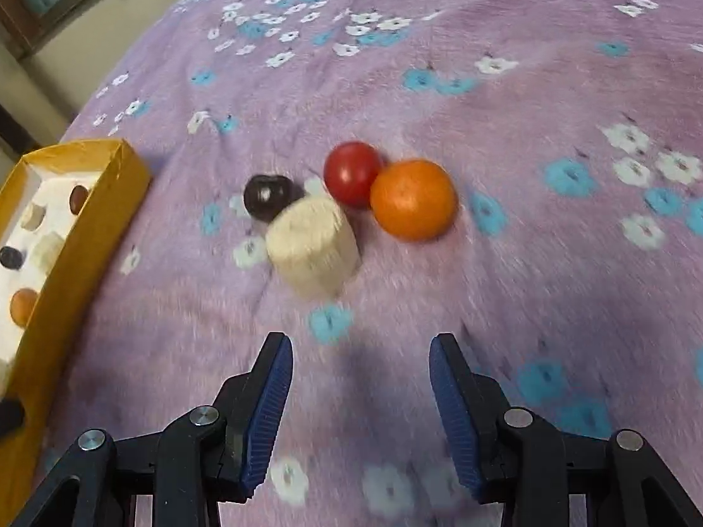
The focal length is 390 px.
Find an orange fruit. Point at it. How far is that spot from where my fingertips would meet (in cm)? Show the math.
Where the fingertips would meet: at (359, 349), depth ≈ 12.9 cm
Orange fruit: at (413, 198), depth ≈ 15.0 cm
Ahead = object depth − fingertip depth = 15.0 − 12.9 = 2.1 cm
Right of the fingertips ≈ 2.1 cm
Down from the fingertips ≈ -5.3 cm
Total distance = √(ahead² + right² + down²) = √(2.1² + 2.1² + (-5.3)²) = 6.1 cm
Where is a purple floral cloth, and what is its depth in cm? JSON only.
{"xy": [645, 263], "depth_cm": 13.1}
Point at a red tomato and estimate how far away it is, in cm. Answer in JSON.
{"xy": [353, 163], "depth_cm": 17.2}
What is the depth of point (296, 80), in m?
0.267
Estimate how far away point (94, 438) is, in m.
0.062
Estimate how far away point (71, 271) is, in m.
0.200
